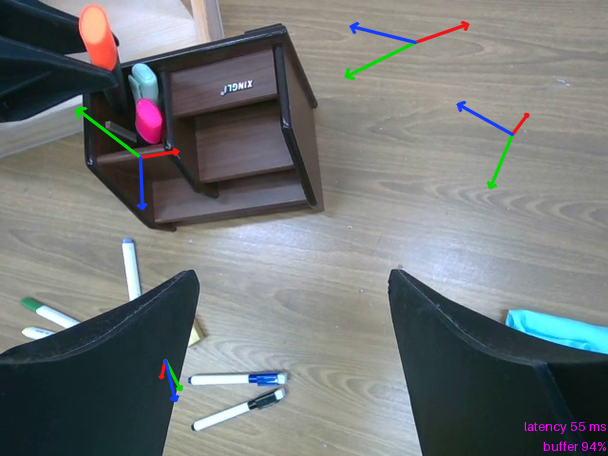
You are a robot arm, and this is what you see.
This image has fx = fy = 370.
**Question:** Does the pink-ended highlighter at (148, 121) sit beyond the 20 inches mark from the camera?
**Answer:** No

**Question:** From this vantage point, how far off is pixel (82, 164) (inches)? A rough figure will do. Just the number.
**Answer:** 19

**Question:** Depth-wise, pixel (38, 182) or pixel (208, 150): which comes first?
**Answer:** pixel (208, 150)

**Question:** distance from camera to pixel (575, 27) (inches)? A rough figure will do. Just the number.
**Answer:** 15

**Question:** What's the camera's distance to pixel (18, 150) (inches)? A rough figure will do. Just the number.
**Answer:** 20

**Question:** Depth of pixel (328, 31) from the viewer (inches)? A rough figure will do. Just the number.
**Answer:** 17

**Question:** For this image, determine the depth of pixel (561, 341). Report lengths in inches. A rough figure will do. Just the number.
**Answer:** 13

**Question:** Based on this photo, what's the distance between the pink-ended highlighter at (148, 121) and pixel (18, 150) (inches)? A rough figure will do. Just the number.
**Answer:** 13

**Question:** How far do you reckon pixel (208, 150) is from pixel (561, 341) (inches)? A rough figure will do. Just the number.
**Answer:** 14

